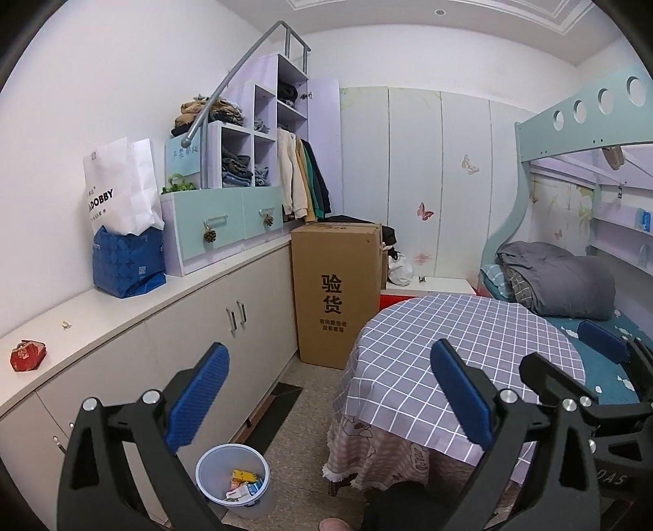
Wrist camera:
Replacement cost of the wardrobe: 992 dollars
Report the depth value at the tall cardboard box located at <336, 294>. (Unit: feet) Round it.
4
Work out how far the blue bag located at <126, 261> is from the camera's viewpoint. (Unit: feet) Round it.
2
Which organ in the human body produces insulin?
The pancreas
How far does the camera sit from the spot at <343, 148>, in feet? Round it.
6
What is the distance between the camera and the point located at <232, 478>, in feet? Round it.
2
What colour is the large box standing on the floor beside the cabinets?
The large box is brown.
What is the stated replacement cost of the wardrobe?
992 dollars
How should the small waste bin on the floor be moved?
Keep it upright to avoid spilling.
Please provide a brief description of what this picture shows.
The picture shows a furnished bedroom with a cloth-covered table, a bed, a cardboard box, white cabinets and shelves of clothing, with black and blue gripper parts visible in the foreground.
